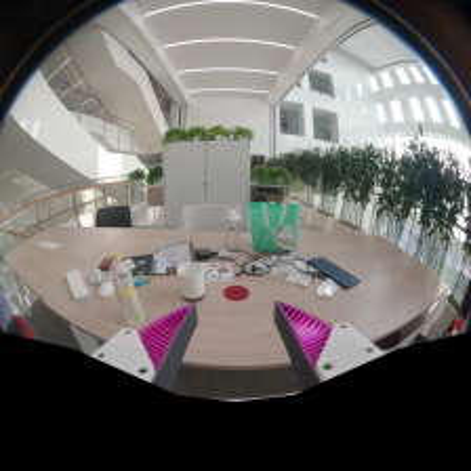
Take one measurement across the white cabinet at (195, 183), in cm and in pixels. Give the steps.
Real size ≈ 157.8 cm
Opposite edges: (162, 183), (249, 183)
Size in the image = 249 - 162 = 87 px
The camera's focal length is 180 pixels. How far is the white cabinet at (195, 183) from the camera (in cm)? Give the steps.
Depth = focal length · real size / size in the image = 180 · 157.8 / 87 = 326.5 cm
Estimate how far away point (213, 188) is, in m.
3.203
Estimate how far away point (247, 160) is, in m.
3.085
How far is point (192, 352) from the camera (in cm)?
37.7
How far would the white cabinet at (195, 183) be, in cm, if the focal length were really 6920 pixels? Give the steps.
Depth = focal length · real size / size in the image = 6920 · 157.8 / 87 = 12551.4 cm
